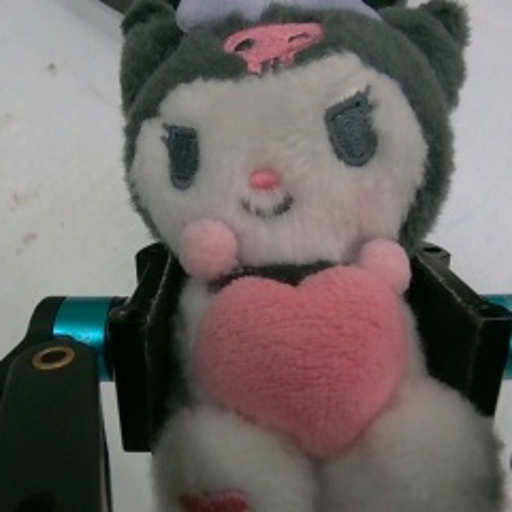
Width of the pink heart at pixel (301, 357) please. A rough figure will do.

About 30 mm

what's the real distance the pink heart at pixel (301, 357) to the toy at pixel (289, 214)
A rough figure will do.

About 24 mm

